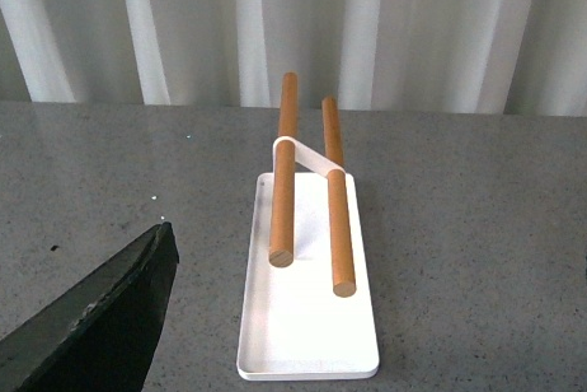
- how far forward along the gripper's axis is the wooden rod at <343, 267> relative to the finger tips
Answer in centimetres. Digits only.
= 15.9
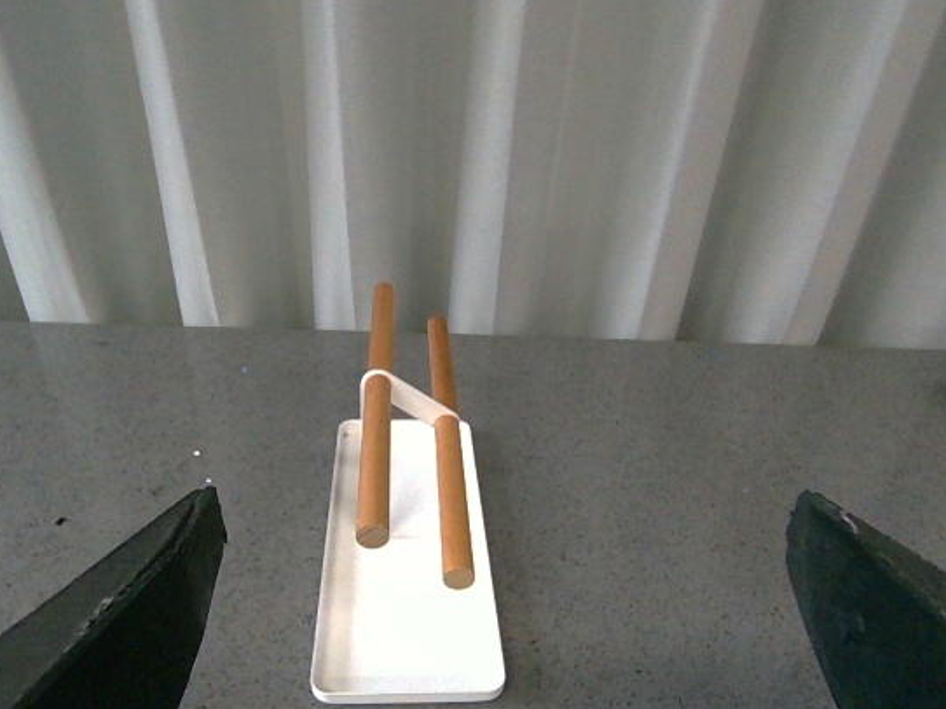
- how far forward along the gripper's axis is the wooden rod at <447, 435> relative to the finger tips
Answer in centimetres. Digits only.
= 25.4
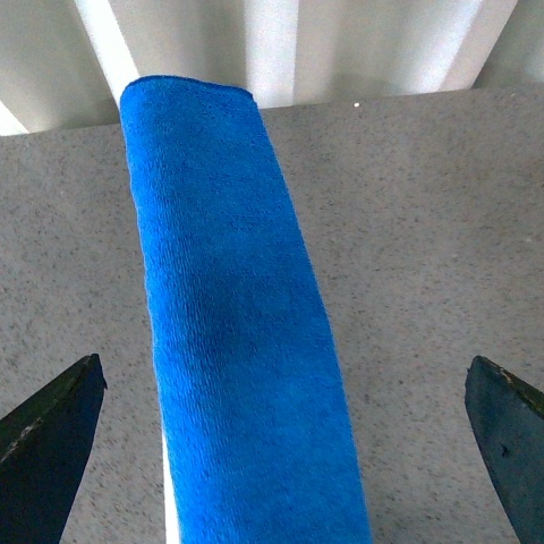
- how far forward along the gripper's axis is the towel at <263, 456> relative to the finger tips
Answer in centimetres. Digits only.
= 5.9
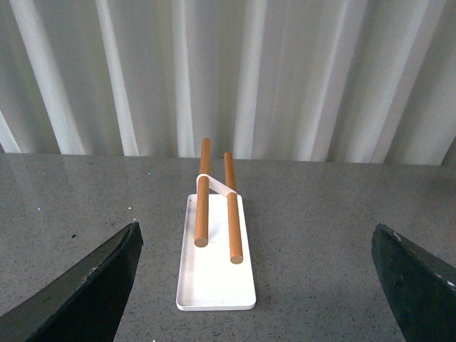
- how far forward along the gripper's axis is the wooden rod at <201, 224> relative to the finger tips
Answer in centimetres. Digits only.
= 17.2
